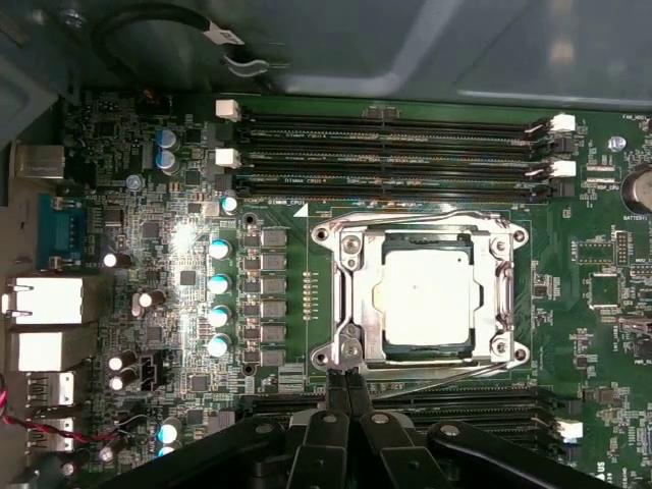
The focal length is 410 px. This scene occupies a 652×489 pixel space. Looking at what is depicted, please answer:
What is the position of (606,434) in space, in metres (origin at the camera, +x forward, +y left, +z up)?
(0.197, -0.140, -0.090)

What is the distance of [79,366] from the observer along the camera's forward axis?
164 millimetres

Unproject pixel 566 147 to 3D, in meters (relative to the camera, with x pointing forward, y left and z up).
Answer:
(0.179, -0.109, 0.047)

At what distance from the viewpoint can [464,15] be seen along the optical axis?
0.129 m

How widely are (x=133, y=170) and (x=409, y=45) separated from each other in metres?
0.127

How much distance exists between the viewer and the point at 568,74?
0.552 ft

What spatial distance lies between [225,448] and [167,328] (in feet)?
0.318

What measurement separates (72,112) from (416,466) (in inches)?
7.53

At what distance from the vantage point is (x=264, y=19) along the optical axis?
0.138 metres

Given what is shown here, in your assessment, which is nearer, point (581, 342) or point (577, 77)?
point (577, 77)

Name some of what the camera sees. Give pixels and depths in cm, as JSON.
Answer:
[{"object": "motherboard", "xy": [591, 295], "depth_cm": 19.8}]

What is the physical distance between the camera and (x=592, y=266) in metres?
0.199

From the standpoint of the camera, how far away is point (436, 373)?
188 millimetres

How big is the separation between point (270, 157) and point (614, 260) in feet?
0.581

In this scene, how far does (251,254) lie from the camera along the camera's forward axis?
0.599 feet

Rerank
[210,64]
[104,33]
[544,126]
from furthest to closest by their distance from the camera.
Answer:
[544,126] > [210,64] > [104,33]

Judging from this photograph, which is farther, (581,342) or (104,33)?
(581,342)

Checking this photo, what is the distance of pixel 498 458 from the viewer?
0.091 meters
